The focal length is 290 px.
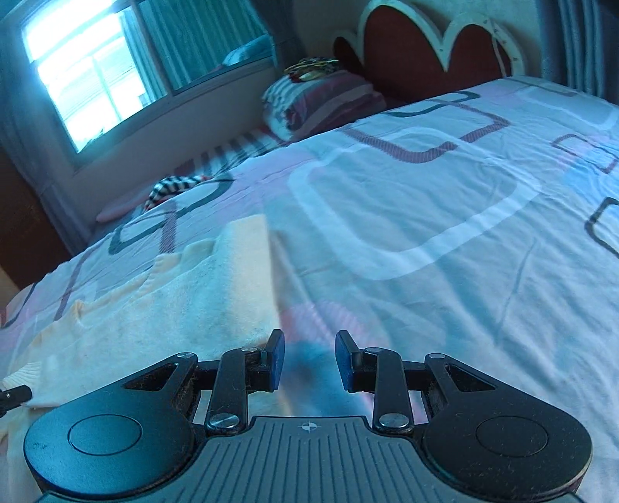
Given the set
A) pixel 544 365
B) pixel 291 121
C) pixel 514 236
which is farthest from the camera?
pixel 291 121

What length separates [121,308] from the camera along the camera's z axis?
27.4 cm

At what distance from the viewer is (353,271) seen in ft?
0.73

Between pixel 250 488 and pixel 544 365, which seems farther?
pixel 544 365

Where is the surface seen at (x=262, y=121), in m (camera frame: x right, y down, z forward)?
(-0.316, -0.997, 1.784)

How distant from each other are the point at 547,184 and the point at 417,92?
1211 millimetres

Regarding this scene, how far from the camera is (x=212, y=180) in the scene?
468mm

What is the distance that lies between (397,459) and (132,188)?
2143 millimetres

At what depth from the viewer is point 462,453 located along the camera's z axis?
0.139 feet

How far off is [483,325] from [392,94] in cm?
154.4

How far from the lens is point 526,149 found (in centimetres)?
28.5

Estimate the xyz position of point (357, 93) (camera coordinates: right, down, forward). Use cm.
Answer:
(22.7, -82.3, 117.8)

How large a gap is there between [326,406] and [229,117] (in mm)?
1981

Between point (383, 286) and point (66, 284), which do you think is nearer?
point (383, 286)

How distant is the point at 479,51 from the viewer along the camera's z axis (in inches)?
27.19

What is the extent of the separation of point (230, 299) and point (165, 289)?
0.10 meters

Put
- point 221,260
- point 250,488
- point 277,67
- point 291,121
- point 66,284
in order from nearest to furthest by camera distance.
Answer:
point 250,488
point 221,260
point 66,284
point 291,121
point 277,67

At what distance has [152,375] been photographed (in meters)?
0.07

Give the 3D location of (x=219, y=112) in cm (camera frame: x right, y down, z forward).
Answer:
(-59.9, -103.4, 167.1)

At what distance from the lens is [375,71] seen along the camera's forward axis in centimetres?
133.5

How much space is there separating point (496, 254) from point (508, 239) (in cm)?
2.4

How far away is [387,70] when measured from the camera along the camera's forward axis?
123.7cm

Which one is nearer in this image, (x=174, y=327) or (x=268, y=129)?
(x=174, y=327)
